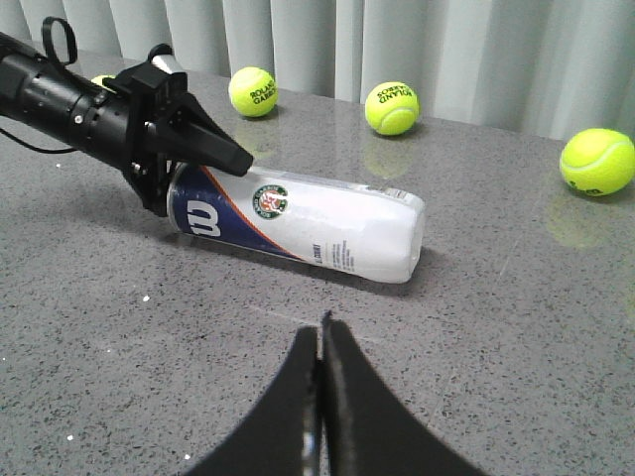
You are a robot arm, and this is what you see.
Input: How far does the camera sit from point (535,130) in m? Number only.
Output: 0.665
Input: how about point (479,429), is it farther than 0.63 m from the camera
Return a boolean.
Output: false
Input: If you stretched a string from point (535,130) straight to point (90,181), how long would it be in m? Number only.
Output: 0.565
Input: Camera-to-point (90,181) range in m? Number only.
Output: 0.545
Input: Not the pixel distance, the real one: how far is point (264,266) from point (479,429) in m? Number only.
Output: 0.208
